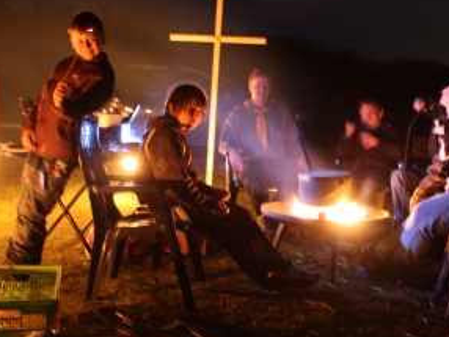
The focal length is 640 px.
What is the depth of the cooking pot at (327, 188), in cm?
373.0
